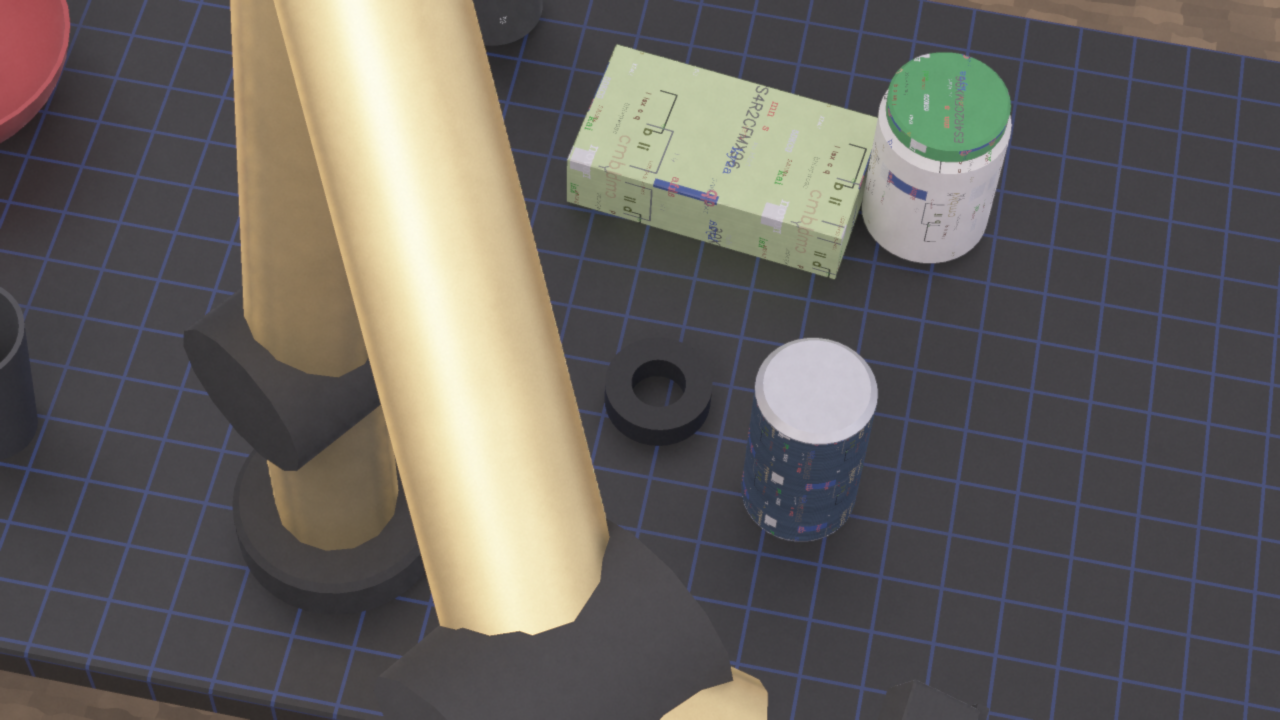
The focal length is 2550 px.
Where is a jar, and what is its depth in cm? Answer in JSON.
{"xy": [936, 157], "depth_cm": 146.2}
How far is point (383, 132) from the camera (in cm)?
87.3
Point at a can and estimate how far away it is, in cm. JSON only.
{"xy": [807, 438], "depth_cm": 135.3}
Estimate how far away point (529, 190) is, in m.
1.575
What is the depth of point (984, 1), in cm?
248.8
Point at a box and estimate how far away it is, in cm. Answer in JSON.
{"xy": [722, 161], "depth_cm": 153.5}
